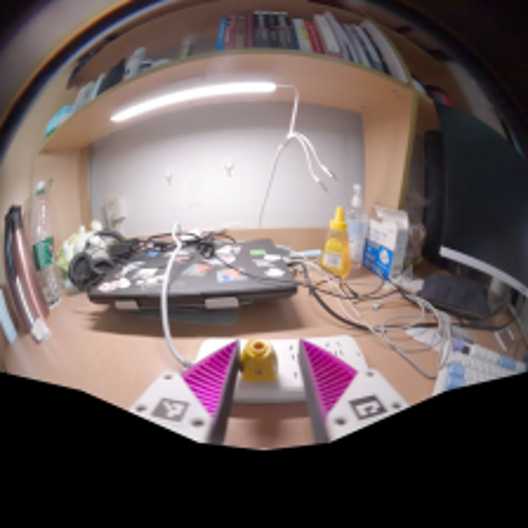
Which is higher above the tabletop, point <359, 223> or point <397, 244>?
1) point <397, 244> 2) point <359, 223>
2

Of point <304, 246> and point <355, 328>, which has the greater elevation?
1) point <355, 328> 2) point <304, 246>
2

